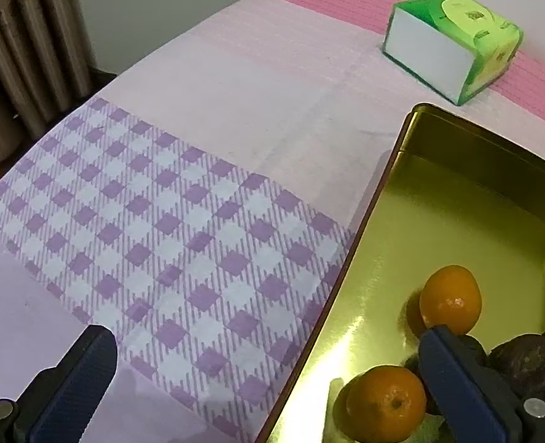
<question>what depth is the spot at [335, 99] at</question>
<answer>about 291mm</answer>
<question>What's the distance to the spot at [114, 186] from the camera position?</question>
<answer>about 234mm</answer>
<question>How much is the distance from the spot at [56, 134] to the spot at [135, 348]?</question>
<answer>about 183mm</answer>
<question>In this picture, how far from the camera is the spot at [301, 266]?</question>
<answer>about 210mm</answer>
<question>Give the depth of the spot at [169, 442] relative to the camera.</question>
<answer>about 156mm</answer>
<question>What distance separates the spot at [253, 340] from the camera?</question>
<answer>about 186mm</answer>
